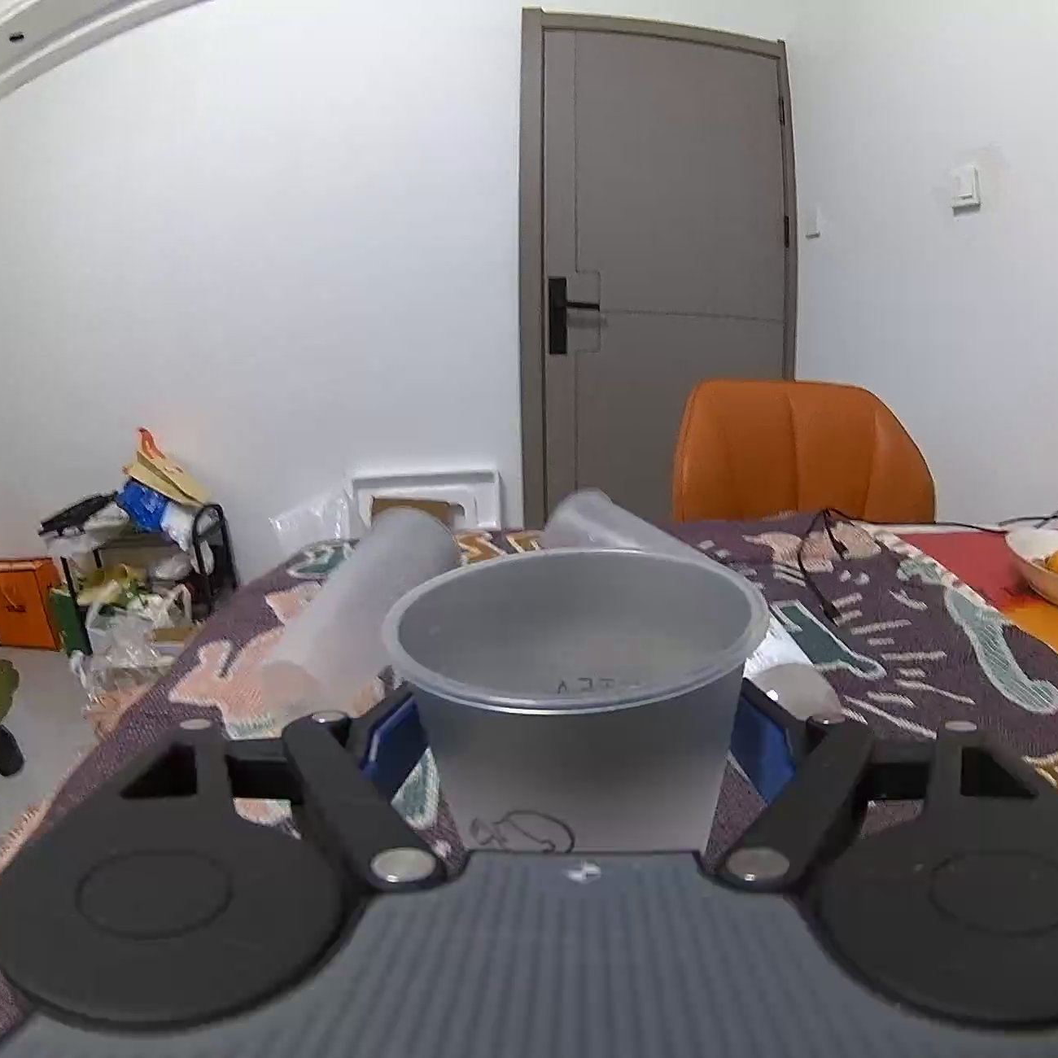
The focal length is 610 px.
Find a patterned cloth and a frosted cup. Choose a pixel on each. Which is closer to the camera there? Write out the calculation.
Patterned cloth: pixel (920, 652), depth: about 38.9 cm
Frosted cup: pixel (567, 747), depth: about 10.5 cm
Compare the depths: 10.5 < 38.9
Closer: frosted cup
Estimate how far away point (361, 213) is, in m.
1.503
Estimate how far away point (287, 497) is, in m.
1.740
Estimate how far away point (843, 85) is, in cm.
121.6
